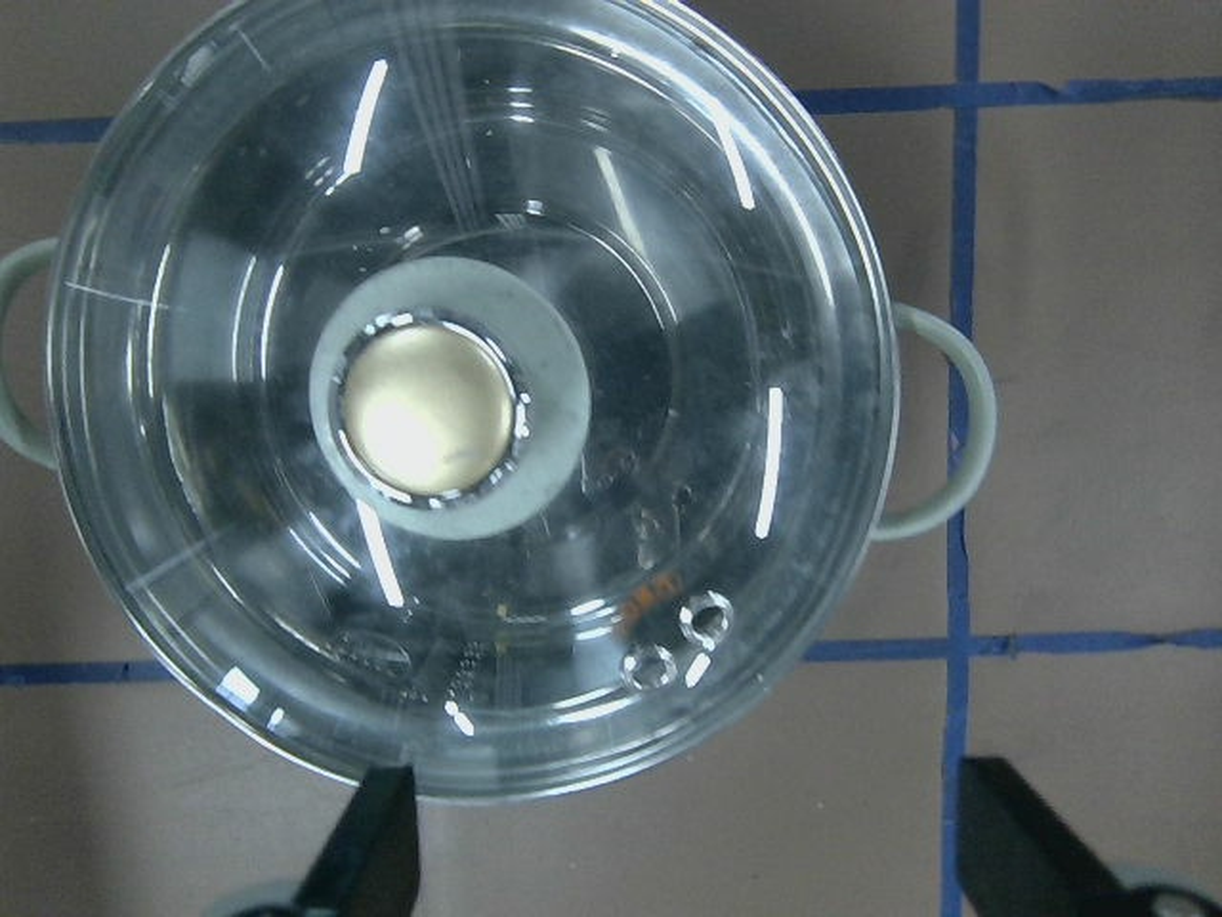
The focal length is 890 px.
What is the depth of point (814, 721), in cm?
41.0
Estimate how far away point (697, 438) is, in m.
0.32
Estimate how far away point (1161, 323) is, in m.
0.39
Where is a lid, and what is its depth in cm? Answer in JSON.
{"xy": [472, 362], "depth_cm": 19.0}
